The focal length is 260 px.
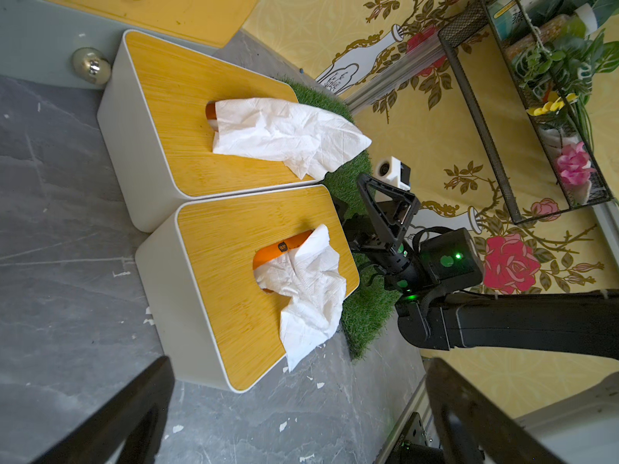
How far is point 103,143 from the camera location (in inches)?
8.99

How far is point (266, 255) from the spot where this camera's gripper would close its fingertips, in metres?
0.131

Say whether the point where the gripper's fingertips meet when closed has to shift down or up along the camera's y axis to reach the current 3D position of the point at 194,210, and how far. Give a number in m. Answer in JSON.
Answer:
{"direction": "up", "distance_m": 0.062}

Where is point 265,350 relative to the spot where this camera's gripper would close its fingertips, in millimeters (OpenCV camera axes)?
(-28, 36, 99)

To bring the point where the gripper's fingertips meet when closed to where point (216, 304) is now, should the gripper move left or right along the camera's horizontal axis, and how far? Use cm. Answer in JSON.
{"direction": "left", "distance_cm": 5.8}

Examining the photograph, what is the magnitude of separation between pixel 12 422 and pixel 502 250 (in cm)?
79.2

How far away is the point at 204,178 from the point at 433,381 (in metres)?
0.180

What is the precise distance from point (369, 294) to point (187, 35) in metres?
0.456

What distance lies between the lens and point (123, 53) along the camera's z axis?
17.5 centimetres

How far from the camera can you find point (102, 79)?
18.8cm

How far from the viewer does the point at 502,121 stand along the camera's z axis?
61.4 centimetres

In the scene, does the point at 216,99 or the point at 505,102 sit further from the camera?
the point at 505,102

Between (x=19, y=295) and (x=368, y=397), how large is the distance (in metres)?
0.453

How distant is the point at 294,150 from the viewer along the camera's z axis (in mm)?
234

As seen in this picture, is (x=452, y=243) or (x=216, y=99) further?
(x=452, y=243)

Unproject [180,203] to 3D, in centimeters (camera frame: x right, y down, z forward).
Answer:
(-9.5, -1.9, 18.3)

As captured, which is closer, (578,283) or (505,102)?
(578,283)

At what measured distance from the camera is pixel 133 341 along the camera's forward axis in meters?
0.208

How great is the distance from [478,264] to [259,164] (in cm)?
31.3

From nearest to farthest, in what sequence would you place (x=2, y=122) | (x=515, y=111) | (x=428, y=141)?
(x=2, y=122), (x=515, y=111), (x=428, y=141)

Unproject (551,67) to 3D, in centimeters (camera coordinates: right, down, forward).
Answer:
(42.3, -27.2, 47.2)

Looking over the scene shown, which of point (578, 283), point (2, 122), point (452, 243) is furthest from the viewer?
point (578, 283)

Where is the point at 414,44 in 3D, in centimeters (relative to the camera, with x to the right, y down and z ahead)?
(27.1, -46.0, 68.0)

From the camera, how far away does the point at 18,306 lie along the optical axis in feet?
0.536

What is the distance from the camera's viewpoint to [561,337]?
314 millimetres

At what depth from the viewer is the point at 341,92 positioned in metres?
0.783

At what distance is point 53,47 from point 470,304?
19.09 inches
